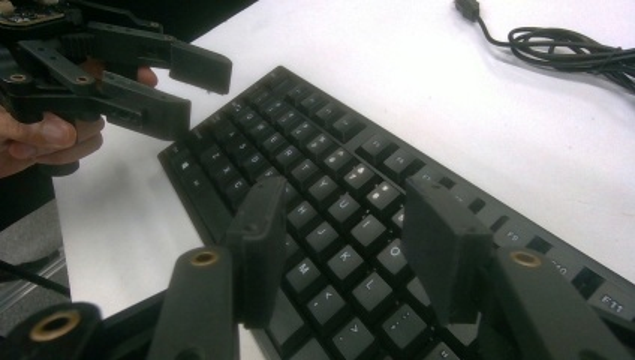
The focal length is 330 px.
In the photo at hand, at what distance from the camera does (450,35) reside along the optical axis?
0.273 metres

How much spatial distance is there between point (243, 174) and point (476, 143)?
0.151 meters

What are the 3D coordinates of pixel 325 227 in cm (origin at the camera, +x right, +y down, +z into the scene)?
(0.5, 2.4, 16.9)

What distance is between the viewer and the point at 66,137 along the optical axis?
0.191 metres

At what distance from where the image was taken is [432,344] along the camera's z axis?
0.125 metres

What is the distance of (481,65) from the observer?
0.791ft

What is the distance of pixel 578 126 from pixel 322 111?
0.502 feet

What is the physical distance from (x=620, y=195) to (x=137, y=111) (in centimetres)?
24.0

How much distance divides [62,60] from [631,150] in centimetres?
29.3

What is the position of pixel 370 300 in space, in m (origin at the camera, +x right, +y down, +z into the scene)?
(0.023, 0.052, 0.140)

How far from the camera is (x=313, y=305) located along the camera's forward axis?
14.7 centimetres

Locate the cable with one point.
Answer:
[569, 45]

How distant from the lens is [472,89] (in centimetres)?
22.8

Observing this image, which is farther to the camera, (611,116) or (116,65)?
(116,65)

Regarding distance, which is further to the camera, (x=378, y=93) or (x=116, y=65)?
(x=378, y=93)

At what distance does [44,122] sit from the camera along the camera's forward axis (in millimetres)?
184

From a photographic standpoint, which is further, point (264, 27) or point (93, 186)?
point (264, 27)

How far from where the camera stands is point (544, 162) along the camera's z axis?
0.591 feet
